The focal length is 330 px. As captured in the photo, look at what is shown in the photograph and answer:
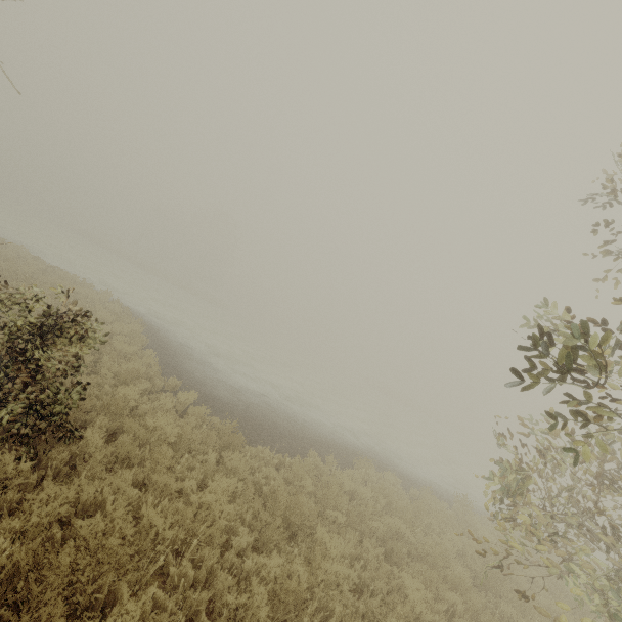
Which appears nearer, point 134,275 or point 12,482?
point 12,482

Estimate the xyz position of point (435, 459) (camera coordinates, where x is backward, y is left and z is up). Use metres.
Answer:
(-23.17, -8.71, -10.49)

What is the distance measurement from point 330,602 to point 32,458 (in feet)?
15.7

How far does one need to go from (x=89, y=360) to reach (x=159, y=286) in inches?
1372

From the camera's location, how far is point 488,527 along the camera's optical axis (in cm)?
1212

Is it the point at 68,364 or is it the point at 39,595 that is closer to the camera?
the point at 39,595

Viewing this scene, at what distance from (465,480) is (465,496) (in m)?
9.69

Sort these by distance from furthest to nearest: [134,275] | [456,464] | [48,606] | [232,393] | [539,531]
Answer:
1. [134,275]
2. [456,464]
3. [232,393]
4. [539,531]
5. [48,606]

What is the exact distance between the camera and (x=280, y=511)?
20.5 ft

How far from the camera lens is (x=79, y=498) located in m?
4.56

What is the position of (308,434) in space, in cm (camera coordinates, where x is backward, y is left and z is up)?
(-1338, 12, -505)

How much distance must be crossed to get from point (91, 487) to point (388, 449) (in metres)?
16.4

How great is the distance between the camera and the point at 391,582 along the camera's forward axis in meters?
6.36

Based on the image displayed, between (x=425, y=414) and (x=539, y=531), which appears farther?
(x=425, y=414)

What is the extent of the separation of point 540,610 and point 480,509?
13.8 m

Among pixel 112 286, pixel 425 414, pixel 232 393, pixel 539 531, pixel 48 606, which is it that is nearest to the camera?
pixel 48 606

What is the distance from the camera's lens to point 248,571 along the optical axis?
15.9 feet
